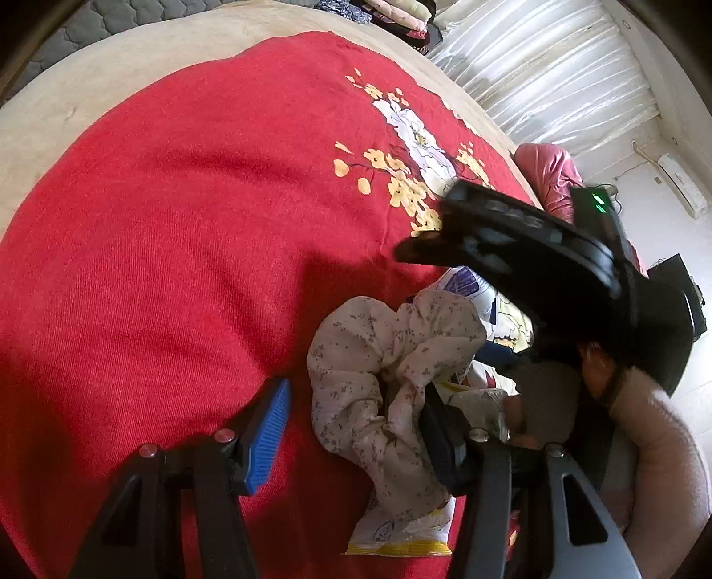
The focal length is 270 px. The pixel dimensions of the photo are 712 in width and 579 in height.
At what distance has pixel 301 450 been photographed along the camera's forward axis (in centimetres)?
10.1

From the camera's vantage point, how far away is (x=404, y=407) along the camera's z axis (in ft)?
0.321

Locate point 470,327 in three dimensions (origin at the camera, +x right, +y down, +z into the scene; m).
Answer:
(0.052, 0.007, 0.112)

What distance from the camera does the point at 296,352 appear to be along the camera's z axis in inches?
4.54

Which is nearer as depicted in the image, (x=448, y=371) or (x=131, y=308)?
(x=131, y=308)

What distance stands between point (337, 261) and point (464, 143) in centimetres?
44.8

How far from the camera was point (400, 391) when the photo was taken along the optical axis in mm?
104

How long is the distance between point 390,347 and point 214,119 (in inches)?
6.55

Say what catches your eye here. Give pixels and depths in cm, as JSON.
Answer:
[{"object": "floral scrunchie", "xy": [383, 379], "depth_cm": 11.8}, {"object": "yellow-edged packet", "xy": [401, 535], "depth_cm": 9.7}]

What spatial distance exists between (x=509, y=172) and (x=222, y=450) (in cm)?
74.0

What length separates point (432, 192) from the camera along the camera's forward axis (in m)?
0.255

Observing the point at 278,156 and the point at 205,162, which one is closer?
the point at 205,162

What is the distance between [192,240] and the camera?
99 millimetres

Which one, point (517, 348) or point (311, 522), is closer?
point (311, 522)

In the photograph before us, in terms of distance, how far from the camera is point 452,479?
63mm

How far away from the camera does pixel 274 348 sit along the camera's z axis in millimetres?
110

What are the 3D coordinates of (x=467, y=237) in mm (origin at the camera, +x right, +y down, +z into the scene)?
(49, -32, 107)

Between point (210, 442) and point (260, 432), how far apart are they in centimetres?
1.7
